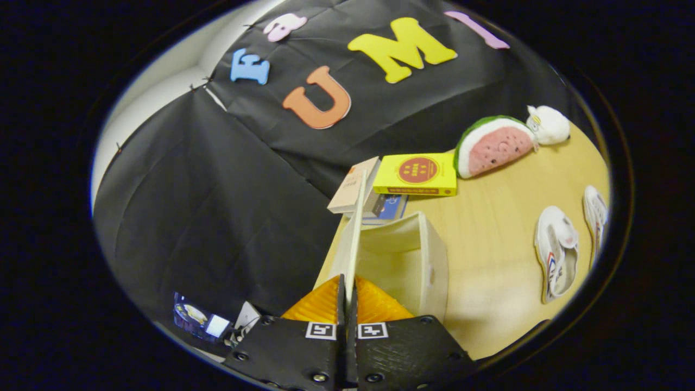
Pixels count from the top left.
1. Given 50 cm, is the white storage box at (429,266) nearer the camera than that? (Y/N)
Y.
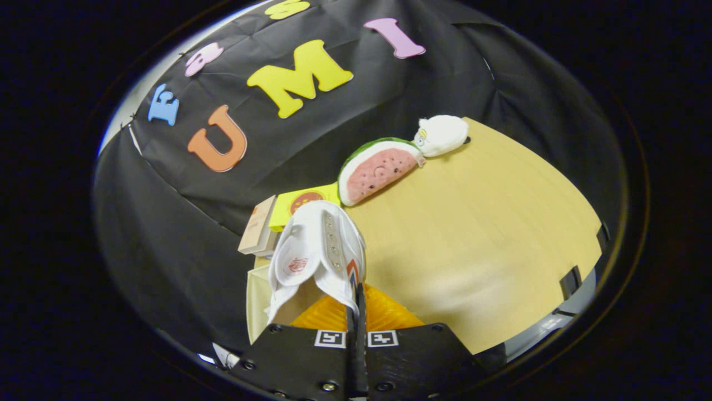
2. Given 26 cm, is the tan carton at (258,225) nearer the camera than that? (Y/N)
N.
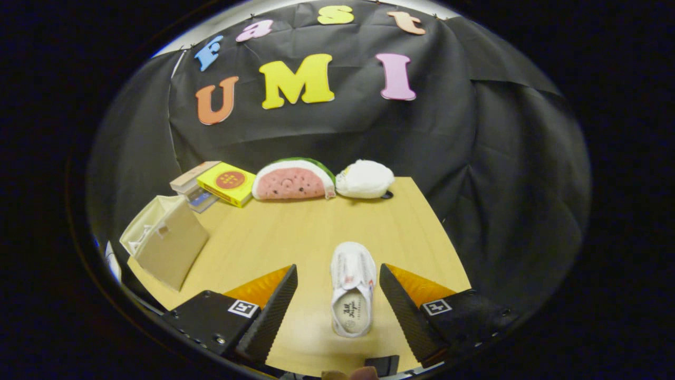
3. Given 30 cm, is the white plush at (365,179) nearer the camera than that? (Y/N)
N.
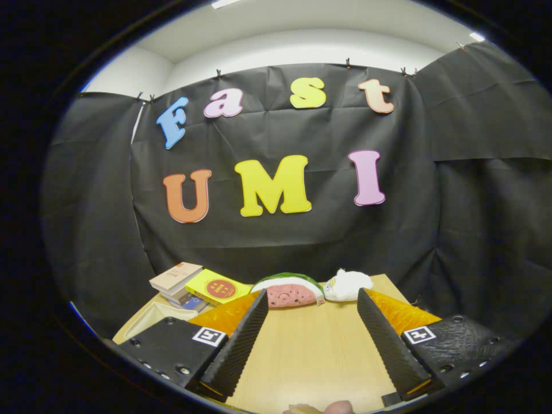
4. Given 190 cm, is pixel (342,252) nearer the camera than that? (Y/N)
Y.
